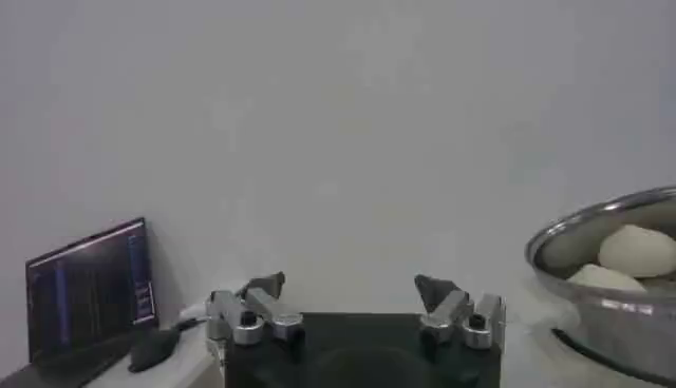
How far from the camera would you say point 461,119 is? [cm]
It's about 64.2cm away.
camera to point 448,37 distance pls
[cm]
Depth: 63.1cm.
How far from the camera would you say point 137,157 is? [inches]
Around 32.1in.
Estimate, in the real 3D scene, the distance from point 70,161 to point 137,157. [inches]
Around 7.8in, point to point.
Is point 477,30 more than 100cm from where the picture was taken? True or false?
False.
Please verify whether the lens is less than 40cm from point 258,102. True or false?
False.
